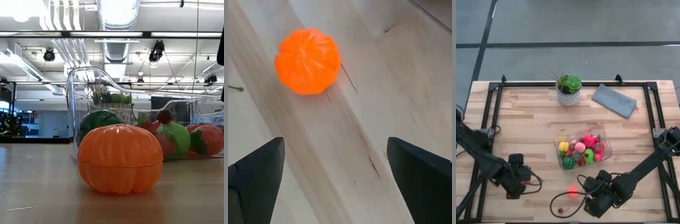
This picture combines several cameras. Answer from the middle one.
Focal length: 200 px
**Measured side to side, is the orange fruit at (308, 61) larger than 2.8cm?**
yes

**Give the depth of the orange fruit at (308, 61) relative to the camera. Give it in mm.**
The orange fruit at (308, 61) sits 145mm from the camera.

